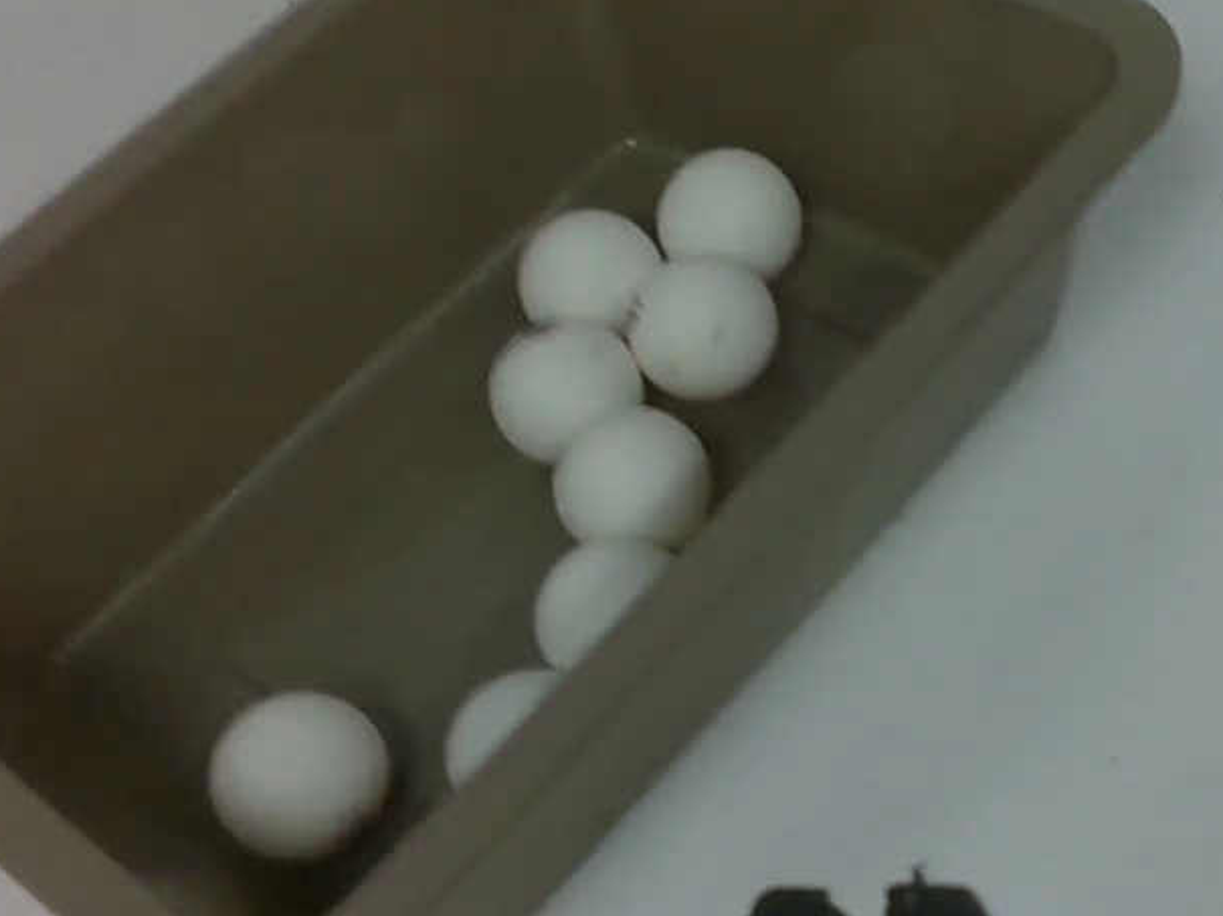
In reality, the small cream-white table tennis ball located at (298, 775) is 40 mm wide.
